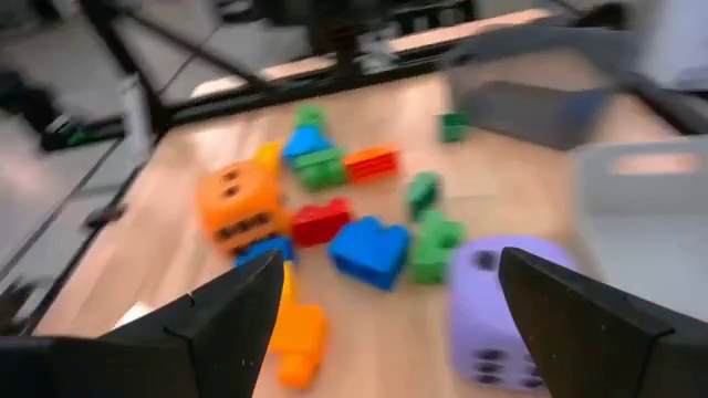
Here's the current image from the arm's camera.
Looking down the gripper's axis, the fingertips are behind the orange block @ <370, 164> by 32.3 centimeters.
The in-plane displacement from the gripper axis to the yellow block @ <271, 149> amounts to 12.9 centimeters left and 5.5 centimeters down.
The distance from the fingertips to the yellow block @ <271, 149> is 42.2 centimeters.
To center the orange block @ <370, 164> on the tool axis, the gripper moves 0.6 centimeters right and 5.5 centimeters down.
